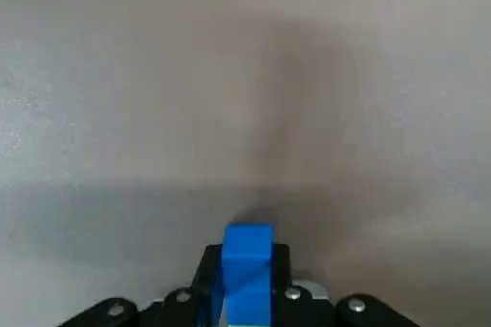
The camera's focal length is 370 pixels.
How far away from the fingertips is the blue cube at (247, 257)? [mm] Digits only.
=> 20
